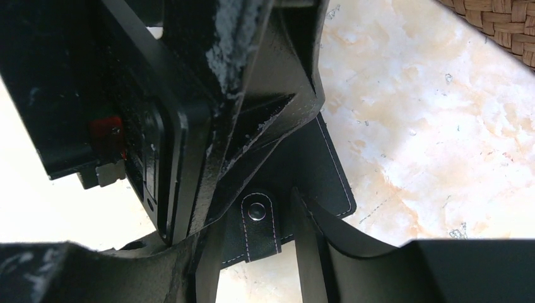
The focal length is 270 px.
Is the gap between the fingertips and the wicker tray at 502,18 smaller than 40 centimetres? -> Yes
